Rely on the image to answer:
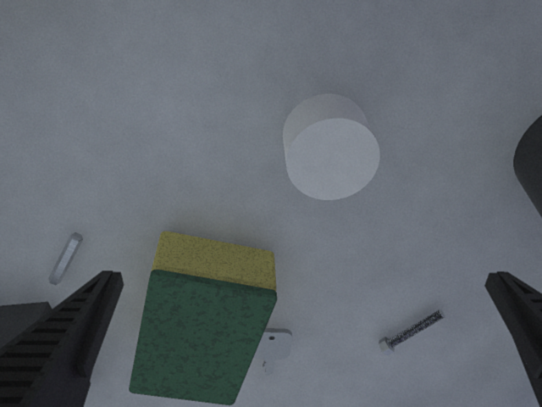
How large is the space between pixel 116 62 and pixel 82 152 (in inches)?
1.89

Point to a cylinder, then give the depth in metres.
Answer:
(329, 147), 0.190 metres

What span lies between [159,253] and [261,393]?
0.16 meters

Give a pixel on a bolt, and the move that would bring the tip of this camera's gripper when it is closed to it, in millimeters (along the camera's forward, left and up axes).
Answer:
[409, 332], offset (163, -77, -60)

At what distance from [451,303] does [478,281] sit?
22 mm

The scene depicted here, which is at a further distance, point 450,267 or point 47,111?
point 450,267

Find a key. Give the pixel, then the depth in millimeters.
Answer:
[273, 347], 297 millimeters

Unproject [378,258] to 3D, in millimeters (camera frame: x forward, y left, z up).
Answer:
(260, -60, -31)

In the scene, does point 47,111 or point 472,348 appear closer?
point 47,111

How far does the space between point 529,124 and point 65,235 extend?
0.24m

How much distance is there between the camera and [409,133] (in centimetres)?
21.6

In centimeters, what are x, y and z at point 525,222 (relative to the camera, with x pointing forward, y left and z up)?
(25.0, -13.7, -1.0)

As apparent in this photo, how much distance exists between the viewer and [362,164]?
0.641 feet

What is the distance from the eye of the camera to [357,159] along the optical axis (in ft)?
0.64

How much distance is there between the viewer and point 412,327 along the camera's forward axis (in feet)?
0.95

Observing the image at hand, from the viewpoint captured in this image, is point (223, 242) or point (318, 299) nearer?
point (223, 242)

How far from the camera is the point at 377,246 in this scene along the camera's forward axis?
0.838 feet

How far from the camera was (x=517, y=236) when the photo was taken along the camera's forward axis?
0.26 metres

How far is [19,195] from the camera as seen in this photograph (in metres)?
0.23

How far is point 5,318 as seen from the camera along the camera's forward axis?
0.26m

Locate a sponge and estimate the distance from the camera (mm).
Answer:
(202, 319), 231 mm
